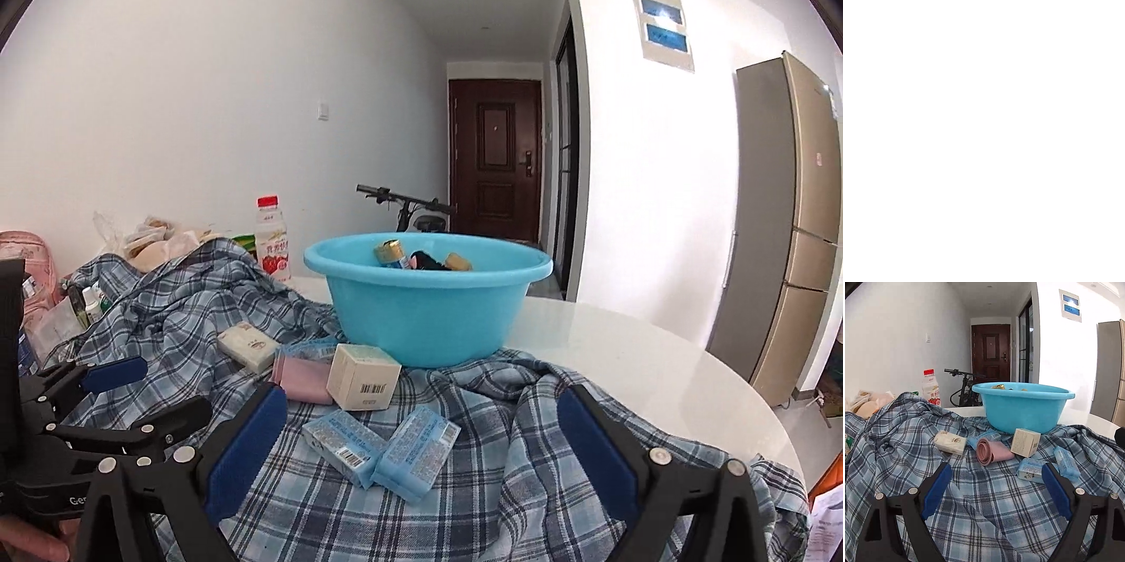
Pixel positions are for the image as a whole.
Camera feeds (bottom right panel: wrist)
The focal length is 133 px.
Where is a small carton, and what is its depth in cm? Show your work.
Location: (1025, 442)
Endpoints: (1021, 456), (1029, 430)
Apparent size = √((1029 - 1021)² + (456 - 430)²) = 27 px
Physical size ≈ 5.5 cm
Distance from the camera = focal length · physical size / apparent size = 133 · 5.5 / 27 = 27.1 cm
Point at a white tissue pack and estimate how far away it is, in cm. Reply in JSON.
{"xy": [950, 442], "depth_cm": 28.4}
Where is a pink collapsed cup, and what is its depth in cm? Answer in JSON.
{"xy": [991, 451], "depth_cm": 24.6}
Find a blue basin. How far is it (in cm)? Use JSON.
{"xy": [1024, 408], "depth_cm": 28.1}
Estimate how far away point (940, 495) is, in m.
0.083
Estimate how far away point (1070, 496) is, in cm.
6.5
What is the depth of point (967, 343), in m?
3.008
